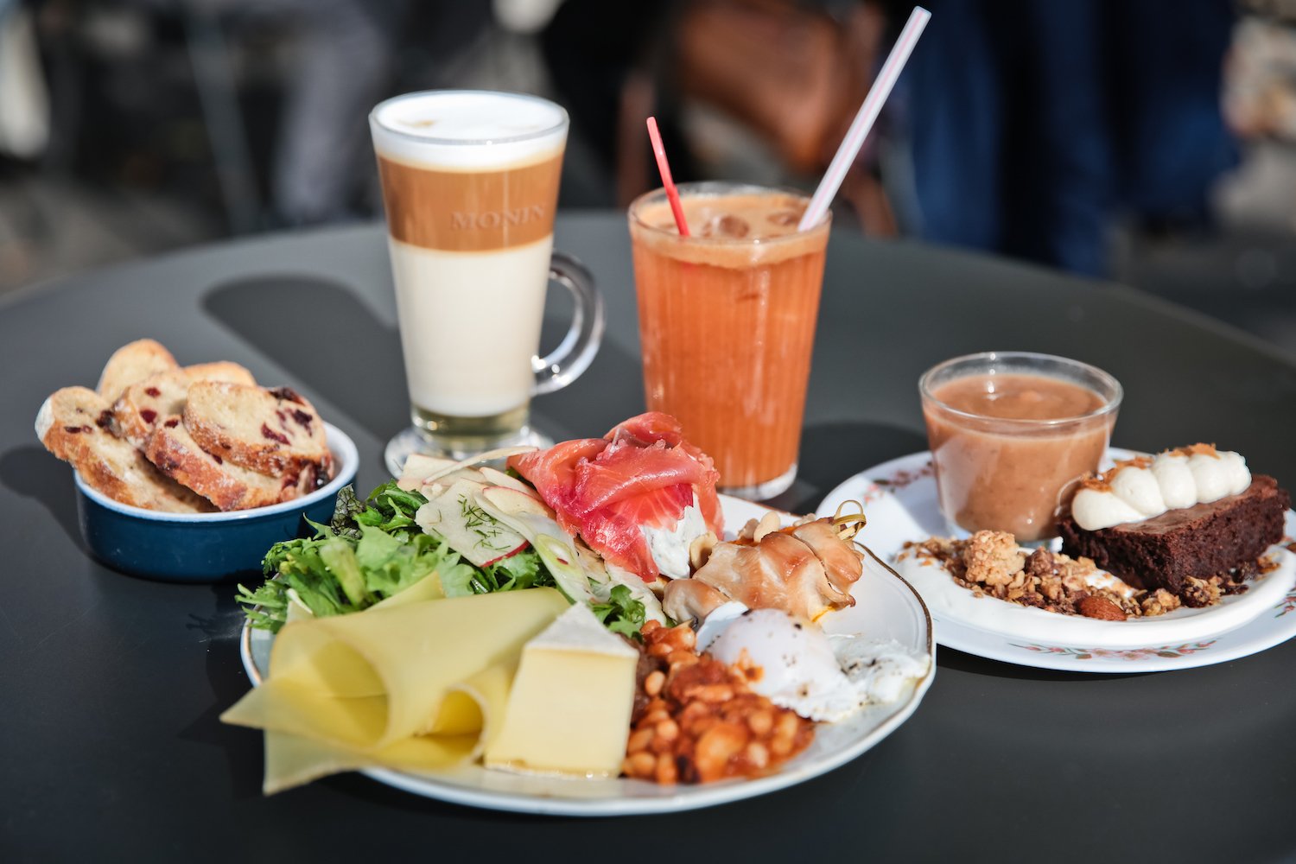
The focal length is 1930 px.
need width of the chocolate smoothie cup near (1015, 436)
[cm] About 7.7 centimeters.
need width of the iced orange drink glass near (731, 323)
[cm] About 7.8 centimeters.
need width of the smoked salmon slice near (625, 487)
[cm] About 7.8 centimeters.
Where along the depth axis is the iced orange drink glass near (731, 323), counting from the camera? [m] About 0.834 meters.
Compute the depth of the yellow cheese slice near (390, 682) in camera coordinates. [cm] About 62.3 centimeters.
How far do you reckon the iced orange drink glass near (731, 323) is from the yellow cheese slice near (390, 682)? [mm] About 274 millimeters.
